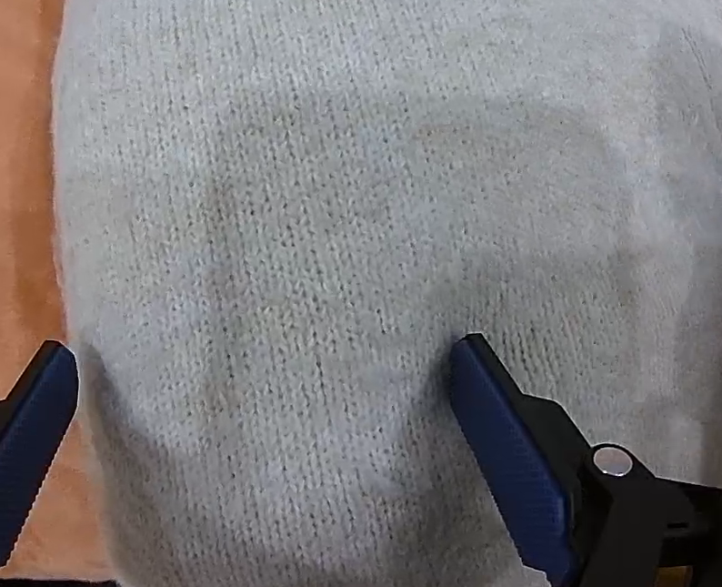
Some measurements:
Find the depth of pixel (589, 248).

12.6 centimeters

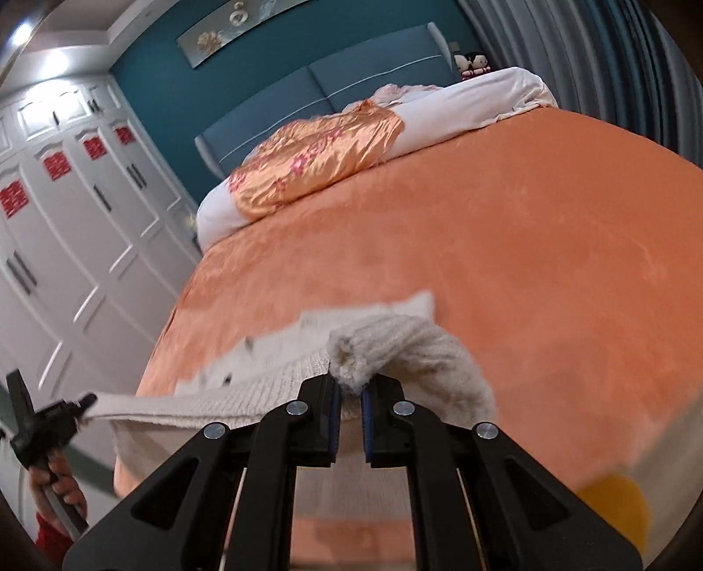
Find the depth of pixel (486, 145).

64.7 centimeters

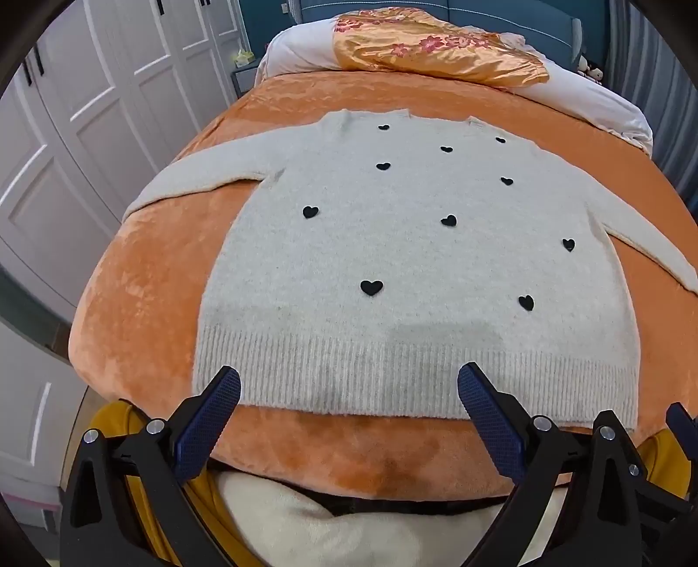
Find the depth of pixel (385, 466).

17.3 centimeters

